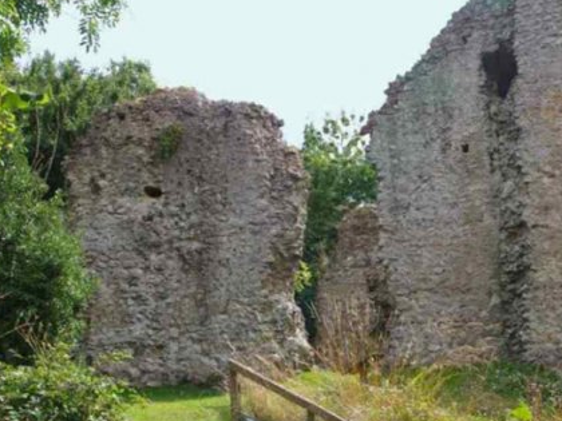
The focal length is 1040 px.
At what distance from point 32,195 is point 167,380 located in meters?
3.65

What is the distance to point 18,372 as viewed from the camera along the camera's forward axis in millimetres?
9122

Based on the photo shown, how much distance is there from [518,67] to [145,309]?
22.5 ft

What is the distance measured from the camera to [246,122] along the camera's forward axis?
17.1 metres

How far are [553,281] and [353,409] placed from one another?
16.2 ft

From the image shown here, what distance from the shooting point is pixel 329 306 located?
64.8 feet

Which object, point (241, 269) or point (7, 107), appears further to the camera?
point (241, 269)

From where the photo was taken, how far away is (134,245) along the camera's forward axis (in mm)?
16765

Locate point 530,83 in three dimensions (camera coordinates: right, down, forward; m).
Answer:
(3.63, -1.85, 15.05)

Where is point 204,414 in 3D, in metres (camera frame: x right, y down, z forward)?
(-0.97, 2.59, 13.21)

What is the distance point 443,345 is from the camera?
1508 cm

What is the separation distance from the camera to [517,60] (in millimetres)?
15259

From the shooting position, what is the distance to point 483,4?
15.8 m

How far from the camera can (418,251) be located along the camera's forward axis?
51.0ft

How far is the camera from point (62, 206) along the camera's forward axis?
17.0 m

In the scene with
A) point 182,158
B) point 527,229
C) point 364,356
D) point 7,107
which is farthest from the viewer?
point 182,158

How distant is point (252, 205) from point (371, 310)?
2527 millimetres

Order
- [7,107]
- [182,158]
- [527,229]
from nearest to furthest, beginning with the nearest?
[7,107]
[527,229]
[182,158]

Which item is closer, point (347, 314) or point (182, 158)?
point (347, 314)

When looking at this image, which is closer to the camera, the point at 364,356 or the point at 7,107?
the point at 7,107

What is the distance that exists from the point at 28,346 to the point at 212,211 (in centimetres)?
442

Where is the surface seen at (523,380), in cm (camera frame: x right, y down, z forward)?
(324, 227, 1379)

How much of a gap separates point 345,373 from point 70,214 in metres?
6.74
